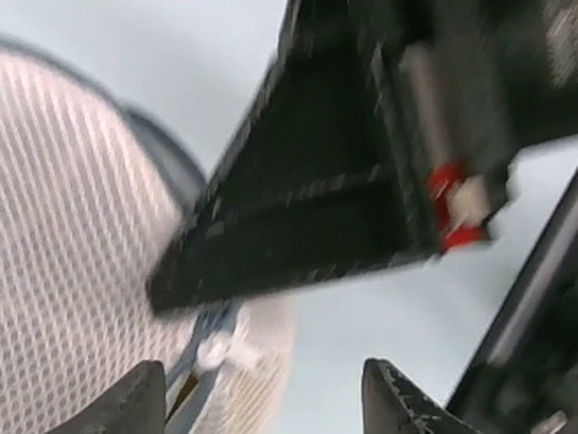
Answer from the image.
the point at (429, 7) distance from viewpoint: 17.3 cm
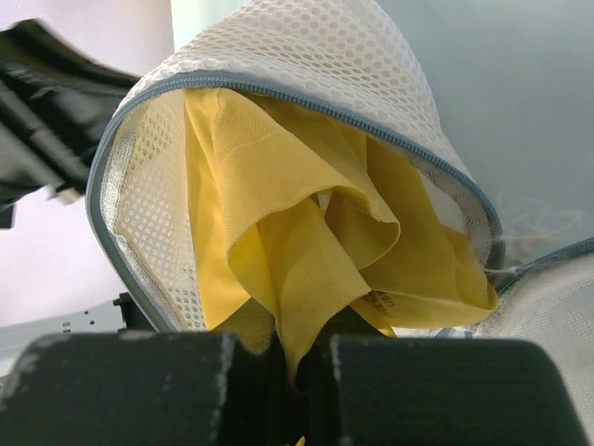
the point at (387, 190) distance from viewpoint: 13.8 cm
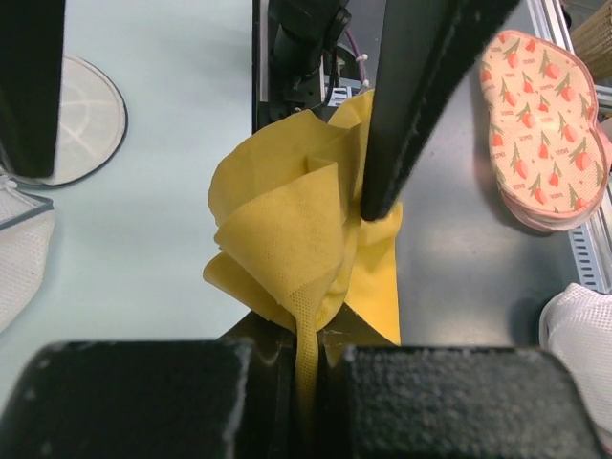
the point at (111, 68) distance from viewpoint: 43.8 cm
